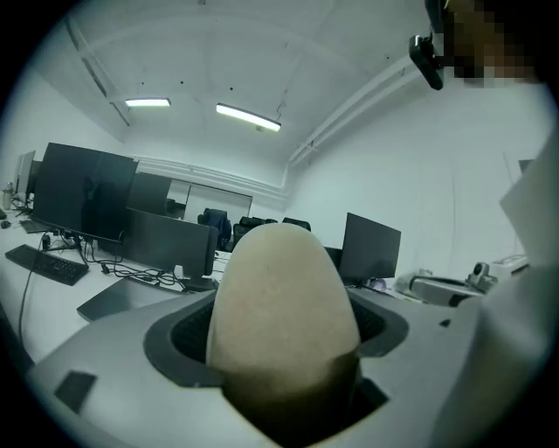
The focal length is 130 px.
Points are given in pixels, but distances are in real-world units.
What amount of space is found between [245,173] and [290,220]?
2325mm

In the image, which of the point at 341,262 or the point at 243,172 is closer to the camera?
the point at 341,262

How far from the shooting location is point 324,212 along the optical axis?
2076mm

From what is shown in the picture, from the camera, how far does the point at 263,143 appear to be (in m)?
3.122

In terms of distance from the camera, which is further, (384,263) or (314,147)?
(314,147)

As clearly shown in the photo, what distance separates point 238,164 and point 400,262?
361.7 centimetres

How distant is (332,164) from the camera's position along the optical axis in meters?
2.096

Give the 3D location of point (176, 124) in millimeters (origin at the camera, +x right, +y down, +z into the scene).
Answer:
(-2786, -2671, 2484)

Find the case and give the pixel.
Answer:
[281,320]

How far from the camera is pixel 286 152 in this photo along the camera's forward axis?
330.7 cm

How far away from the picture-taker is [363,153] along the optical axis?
1.491 m

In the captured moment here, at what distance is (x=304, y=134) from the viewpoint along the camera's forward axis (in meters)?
2.595

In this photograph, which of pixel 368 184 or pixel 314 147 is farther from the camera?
pixel 314 147

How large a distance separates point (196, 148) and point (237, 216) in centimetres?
211.3

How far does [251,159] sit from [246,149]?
0.325m

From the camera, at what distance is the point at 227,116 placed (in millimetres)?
2356

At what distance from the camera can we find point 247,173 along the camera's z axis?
3.216 m

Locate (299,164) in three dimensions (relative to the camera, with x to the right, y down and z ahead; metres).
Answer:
(0.501, -1.600, 3.373)
